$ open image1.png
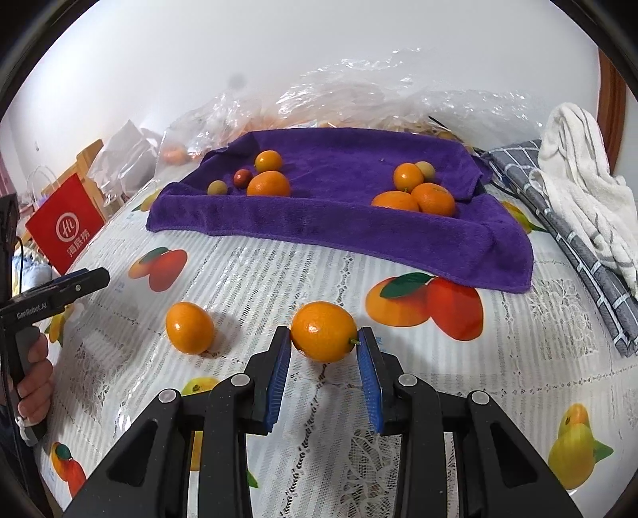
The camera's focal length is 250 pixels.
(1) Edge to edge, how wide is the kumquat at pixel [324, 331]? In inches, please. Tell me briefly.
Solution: Somewhere near 1.3 in.
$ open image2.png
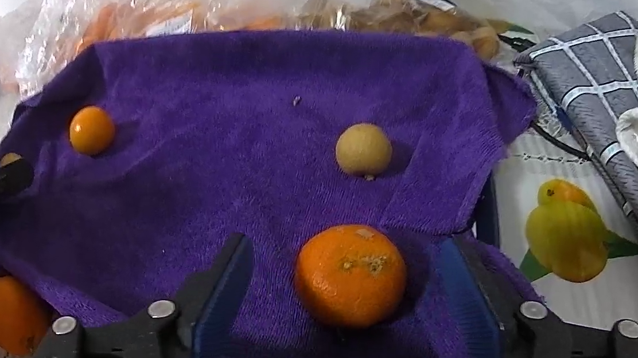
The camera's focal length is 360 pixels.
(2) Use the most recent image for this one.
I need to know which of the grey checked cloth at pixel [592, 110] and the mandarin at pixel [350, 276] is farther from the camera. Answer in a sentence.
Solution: My answer is the grey checked cloth.
